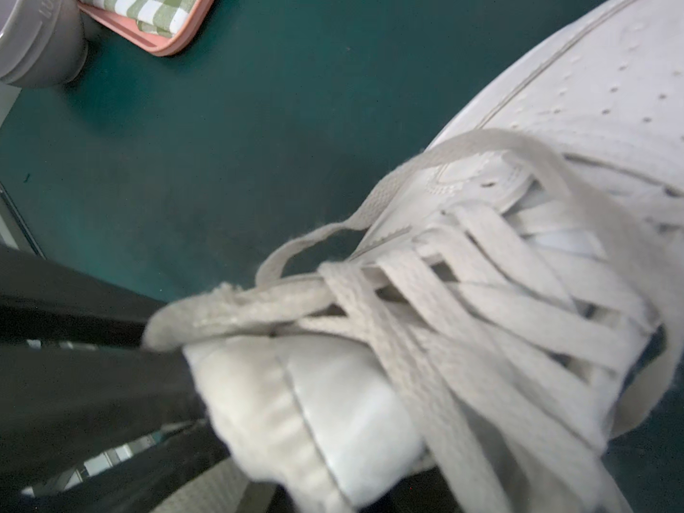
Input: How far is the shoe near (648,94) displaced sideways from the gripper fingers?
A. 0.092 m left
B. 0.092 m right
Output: B
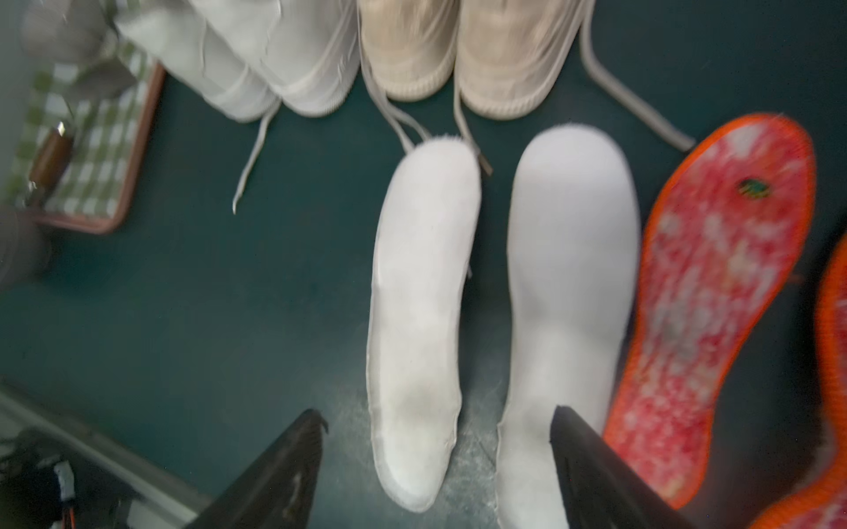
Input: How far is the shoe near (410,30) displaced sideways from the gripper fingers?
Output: 0.015 m left.
